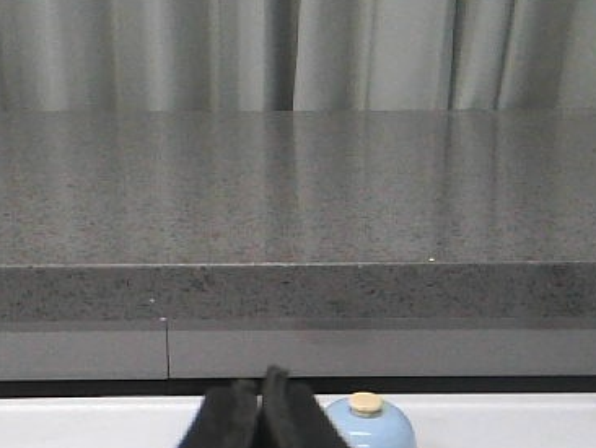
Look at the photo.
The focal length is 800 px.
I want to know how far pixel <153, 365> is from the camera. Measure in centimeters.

55.1

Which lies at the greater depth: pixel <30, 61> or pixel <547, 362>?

pixel <30, 61>

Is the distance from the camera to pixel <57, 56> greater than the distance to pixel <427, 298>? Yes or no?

yes

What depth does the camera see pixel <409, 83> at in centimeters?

112.9

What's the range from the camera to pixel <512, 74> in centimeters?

113.4

